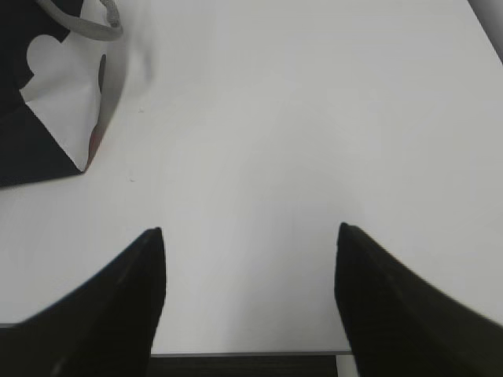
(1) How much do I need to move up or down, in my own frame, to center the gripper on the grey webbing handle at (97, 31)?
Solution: Up: 4.4 centimetres
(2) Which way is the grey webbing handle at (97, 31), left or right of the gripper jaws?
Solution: Left
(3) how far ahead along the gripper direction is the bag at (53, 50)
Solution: 27.5 centimetres
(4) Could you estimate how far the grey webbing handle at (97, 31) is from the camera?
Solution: 36.8 centimetres
